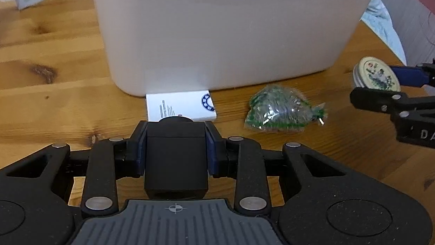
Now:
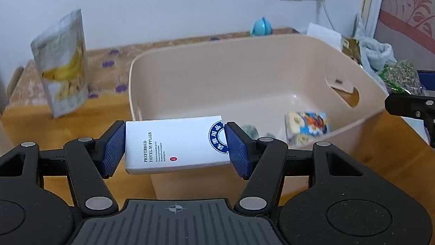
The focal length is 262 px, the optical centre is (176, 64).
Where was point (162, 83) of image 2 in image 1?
out of view
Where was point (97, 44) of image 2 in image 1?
out of view
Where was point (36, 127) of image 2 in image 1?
[0, 19]
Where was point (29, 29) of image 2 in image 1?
out of view
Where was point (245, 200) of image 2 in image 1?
on the gripper
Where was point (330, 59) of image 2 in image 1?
out of view
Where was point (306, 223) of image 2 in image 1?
on the gripper
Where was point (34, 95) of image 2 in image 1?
out of view
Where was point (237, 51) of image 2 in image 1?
out of view
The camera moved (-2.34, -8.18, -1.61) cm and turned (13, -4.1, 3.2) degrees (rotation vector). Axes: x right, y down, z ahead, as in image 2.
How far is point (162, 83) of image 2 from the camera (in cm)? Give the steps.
Same point in image 1: out of view, so can't triangulate
Estimated depth ≈ 37.7 cm
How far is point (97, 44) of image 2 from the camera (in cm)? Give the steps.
Same point in image 1: out of view, so can't triangulate
Estimated depth ≈ 63.0 cm
